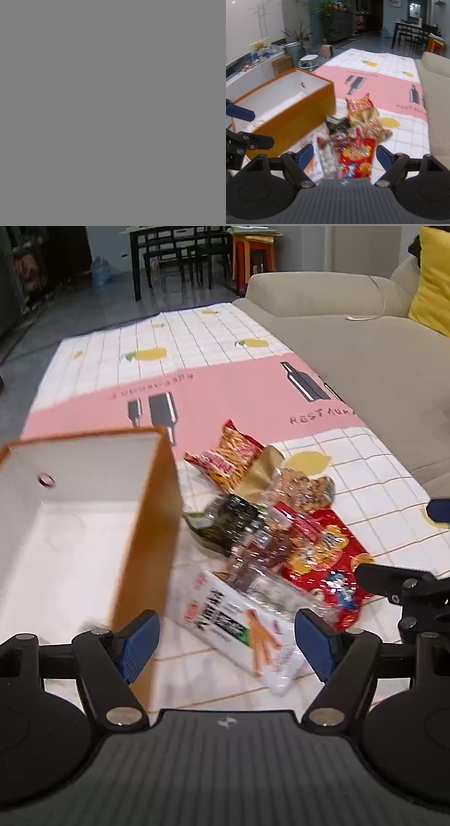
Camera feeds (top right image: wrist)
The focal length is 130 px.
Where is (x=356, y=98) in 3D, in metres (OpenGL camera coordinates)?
(0.059, 0.043, -0.410)

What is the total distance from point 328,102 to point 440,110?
382mm

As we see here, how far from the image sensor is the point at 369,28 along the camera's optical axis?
4163 millimetres

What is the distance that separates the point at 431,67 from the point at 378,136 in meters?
0.722

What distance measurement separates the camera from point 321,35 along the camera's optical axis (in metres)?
2.439

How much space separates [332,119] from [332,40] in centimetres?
276.8

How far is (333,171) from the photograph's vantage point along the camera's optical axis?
226 millimetres

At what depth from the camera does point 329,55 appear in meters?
1.836

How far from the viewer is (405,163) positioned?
0.070m

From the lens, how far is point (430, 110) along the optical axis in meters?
0.346

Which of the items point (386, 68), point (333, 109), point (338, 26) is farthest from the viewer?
point (338, 26)

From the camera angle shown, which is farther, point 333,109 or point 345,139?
point 333,109

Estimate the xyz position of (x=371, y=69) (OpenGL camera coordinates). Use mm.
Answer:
(165, 216, -595)

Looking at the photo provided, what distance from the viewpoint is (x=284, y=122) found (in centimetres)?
22.3

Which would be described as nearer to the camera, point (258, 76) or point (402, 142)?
point (402, 142)

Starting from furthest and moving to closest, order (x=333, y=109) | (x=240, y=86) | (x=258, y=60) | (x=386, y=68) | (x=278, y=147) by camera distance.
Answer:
(x=258, y=60) → (x=240, y=86) → (x=386, y=68) → (x=333, y=109) → (x=278, y=147)

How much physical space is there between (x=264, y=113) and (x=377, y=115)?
1.136 feet

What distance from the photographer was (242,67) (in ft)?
3.975

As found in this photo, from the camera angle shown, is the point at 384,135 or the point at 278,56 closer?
the point at 384,135

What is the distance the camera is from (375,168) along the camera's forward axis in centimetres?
23.0

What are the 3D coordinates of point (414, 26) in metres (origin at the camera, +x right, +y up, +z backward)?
(1.601, 1.858, -1.907)

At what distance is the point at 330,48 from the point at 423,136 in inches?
73.68

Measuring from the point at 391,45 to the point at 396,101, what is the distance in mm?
3124
